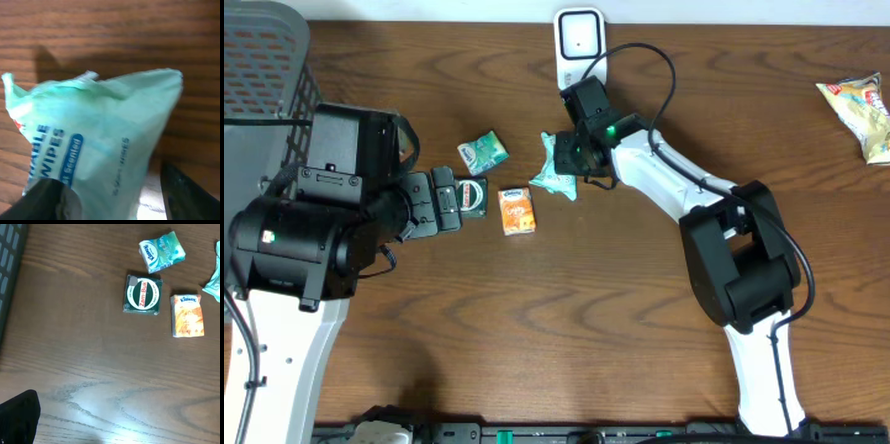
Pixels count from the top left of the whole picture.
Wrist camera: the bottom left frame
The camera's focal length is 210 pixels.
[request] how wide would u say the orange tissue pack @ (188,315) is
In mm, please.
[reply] 53 mm.
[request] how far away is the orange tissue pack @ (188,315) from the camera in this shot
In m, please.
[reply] 0.356 m.
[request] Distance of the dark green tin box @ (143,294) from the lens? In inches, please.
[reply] 14.2 in.
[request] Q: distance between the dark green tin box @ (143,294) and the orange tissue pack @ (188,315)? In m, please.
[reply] 0.086 m.
